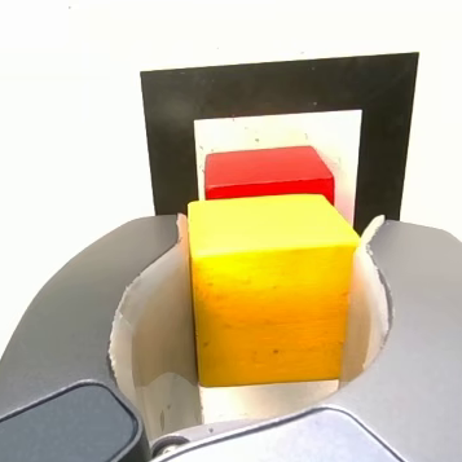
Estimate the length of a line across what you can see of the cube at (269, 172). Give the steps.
Real size ≈ 4.1 cm
Edges: (204, 170), (331, 175)
Size in pixels = sqrt((331 - 204)^2 + (175 - 170)^2) = 127 px
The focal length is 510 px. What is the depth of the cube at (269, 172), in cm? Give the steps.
Distance from the camera = focal length * real size / size in pixels = 510 * 4.1 / 127 = 16.5 cm
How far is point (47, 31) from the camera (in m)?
0.175
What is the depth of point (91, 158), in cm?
19.5
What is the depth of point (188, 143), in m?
0.191
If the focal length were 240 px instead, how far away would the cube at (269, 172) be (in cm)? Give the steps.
Distance from the camera = focal length * real size / size in pixels = 240 * 4.1 / 127 = 7.7 cm
